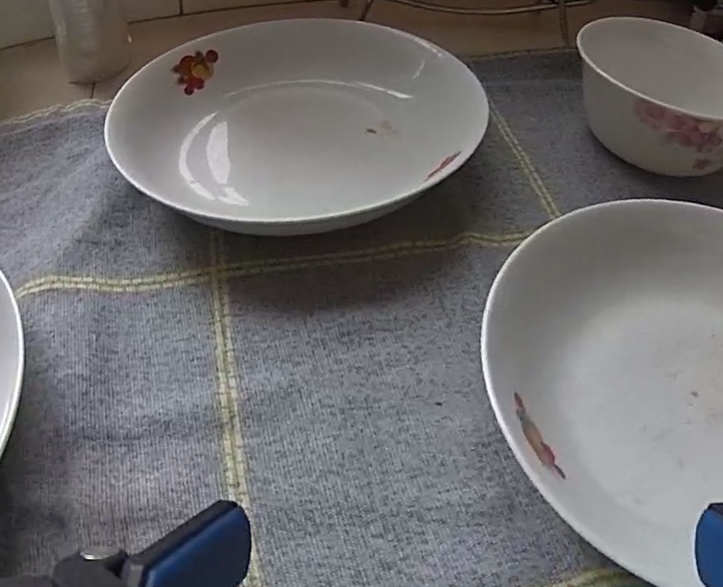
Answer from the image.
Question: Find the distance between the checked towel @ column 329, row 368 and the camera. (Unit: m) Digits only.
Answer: 0.262

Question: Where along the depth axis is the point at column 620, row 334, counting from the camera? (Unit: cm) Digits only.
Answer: 26.7

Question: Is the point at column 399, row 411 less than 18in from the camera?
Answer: yes

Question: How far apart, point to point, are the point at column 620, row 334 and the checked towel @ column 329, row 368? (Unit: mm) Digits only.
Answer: 114

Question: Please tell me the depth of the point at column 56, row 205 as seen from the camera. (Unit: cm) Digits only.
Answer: 32.0

